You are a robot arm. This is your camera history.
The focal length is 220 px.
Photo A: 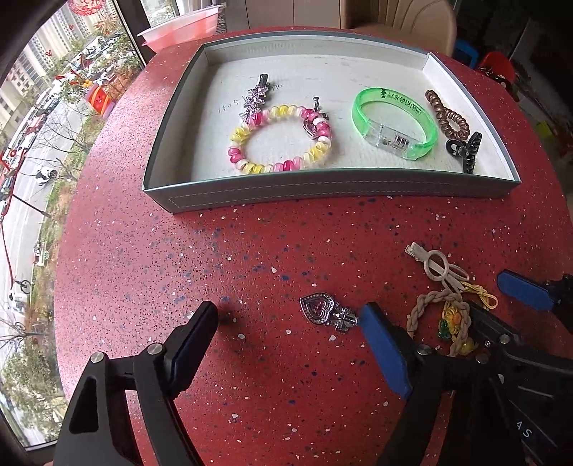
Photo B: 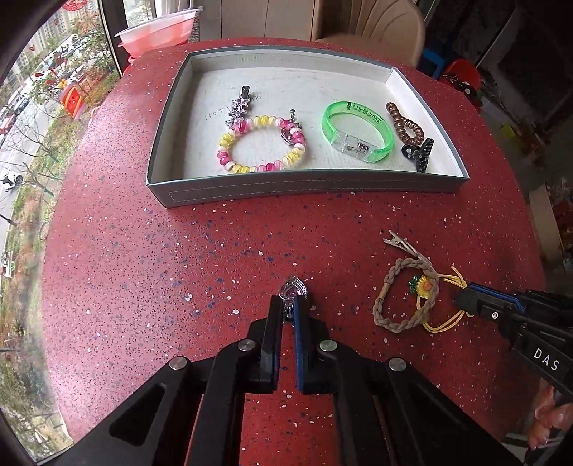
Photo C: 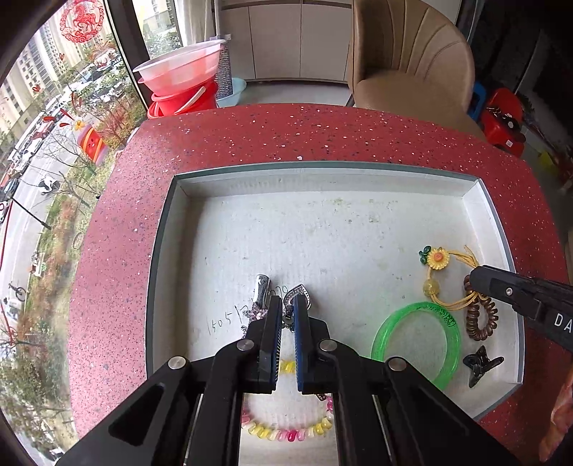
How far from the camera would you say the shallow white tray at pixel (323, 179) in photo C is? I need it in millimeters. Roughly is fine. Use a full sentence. The camera is separated from the shallow white tray at pixel (323, 179) in photo C by 172 mm.
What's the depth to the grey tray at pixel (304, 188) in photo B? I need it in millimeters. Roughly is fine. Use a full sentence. The grey tray at pixel (304, 188) in photo B is at a depth of 162 mm.
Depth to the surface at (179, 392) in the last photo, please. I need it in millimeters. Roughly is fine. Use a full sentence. The surface at (179, 392) in the last photo lies at roughly 55 mm from the camera.
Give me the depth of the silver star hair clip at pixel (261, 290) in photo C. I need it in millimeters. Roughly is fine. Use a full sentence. From the lens, the silver star hair clip at pixel (261, 290) in photo C is about 145 mm away.
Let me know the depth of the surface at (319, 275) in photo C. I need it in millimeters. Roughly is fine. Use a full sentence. The range from the camera to the surface at (319, 275) in photo C is 156 mm.
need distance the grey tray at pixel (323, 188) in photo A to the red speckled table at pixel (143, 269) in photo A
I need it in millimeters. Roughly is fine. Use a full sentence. Taking depth into account, the grey tray at pixel (323, 188) in photo A and the red speckled table at pixel (143, 269) in photo A are 132 mm apart.
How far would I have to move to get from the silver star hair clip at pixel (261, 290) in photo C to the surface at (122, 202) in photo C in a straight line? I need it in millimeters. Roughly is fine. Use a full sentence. The silver star hair clip at pixel (261, 290) in photo C and the surface at (122, 202) in photo C sit about 188 mm from each other.
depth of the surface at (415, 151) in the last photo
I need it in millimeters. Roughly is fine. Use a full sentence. The surface at (415, 151) in the last photo lies at roughly 216 mm from the camera.
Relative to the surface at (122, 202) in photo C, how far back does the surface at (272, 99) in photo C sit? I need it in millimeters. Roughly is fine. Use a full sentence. How much farther the surface at (272, 99) in photo C is than the surface at (122, 202) in photo C from the camera: 947 mm.
